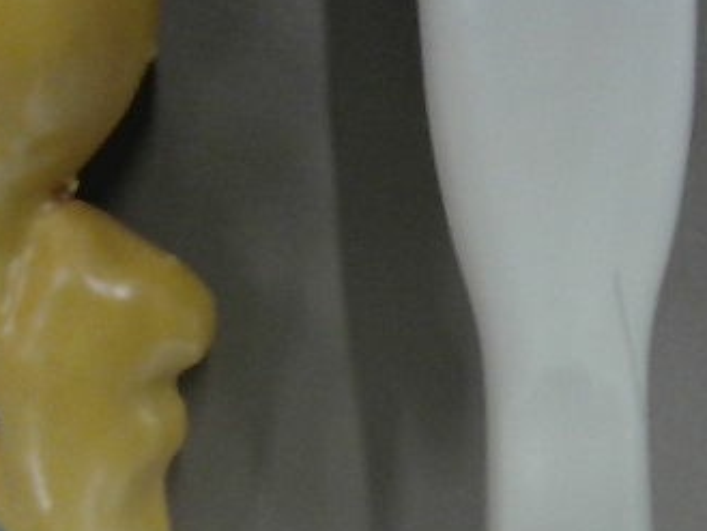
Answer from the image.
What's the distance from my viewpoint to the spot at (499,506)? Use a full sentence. In this image, the depth of the spot at (499,506) is roughly 12.4 cm.
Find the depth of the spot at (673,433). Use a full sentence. Measured from the camera, the spot at (673,433) is 20.1 cm away.
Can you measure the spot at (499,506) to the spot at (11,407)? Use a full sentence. As the crow flies, the spot at (499,506) to the spot at (11,407) is 9.3 cm.
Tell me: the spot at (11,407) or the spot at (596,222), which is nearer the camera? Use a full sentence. Between the spot at (11,407) and the spot at (596,222), the one closer to the camera is the spot at (596,222).
